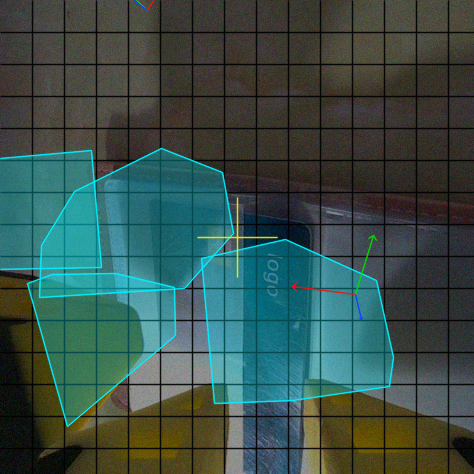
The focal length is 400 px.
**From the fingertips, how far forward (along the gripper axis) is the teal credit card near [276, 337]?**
0.9 inches

